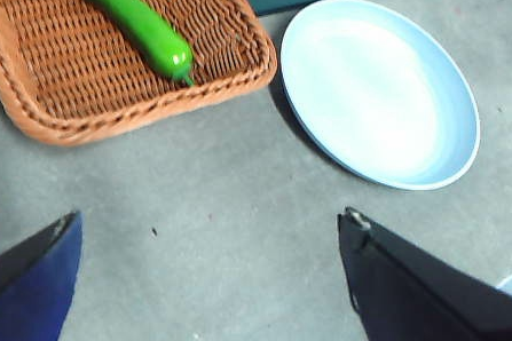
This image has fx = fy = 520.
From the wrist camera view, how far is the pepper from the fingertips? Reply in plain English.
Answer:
The Euclidean distance from the gripper fingertips to the pepper is 30.5cm.
